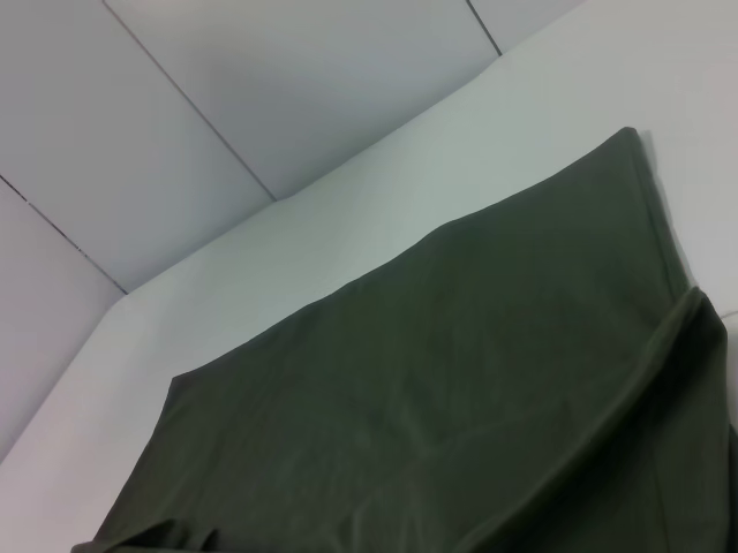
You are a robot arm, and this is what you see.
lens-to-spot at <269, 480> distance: 50.6 cm
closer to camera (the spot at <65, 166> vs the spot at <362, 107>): the spot at <362, 107>
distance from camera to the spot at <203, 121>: 99.1 cm
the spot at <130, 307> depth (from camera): 115.3 cm
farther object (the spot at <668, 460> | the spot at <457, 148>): the spot at <457, 148>
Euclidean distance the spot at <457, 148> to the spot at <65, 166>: 66.8 cm
